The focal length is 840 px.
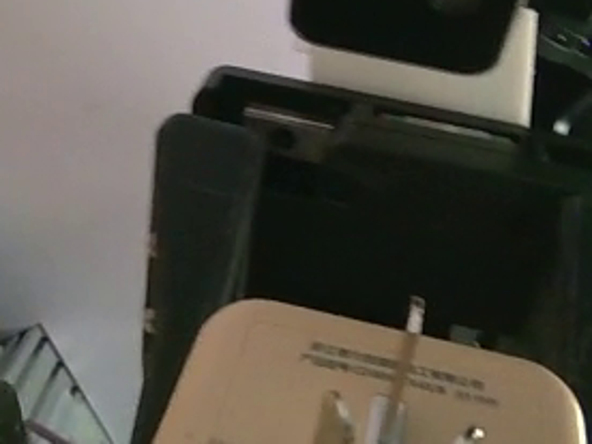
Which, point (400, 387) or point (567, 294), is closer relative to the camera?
point (400, 387)

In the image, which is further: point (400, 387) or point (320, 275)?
point (320, 275)

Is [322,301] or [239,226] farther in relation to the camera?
[322,301]

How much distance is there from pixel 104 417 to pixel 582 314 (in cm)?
78.3

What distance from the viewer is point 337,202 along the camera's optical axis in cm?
17.4

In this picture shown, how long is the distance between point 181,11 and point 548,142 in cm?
59.6

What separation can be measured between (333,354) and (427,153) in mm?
60

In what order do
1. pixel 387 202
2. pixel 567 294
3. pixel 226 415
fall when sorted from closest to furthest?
pixel 226 415
pixel 567 294
pixel 387 202

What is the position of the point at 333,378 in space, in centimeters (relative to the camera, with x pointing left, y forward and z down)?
(-0.5, 11.8, 2.1)

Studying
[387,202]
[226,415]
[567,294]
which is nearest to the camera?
[226,415]

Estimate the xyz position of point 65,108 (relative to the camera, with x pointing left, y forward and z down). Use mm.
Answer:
(205, 752, -102)

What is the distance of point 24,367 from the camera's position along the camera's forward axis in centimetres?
77.6

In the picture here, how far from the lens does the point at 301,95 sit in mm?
180

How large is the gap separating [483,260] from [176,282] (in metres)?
0.07

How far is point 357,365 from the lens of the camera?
12.1cm

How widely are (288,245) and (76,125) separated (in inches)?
24.28

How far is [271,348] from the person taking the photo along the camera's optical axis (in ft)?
0.40

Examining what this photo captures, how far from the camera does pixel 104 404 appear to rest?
2.839 ft

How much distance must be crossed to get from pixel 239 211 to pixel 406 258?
0.04 meters

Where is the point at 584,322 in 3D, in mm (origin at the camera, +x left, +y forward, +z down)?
(-50, 146, 17)

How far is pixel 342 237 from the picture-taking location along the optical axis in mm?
177

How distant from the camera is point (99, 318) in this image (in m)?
0.83

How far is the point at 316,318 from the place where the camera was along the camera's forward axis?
0.416ft
